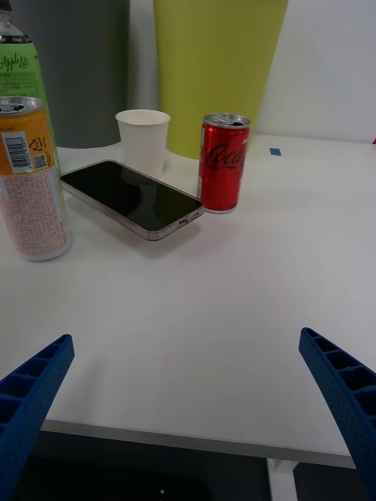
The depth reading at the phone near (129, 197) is 0.318 m.
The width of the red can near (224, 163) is 0.049 m.
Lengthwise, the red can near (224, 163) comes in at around 0.111 m.
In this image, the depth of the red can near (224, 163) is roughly 0.333 m.
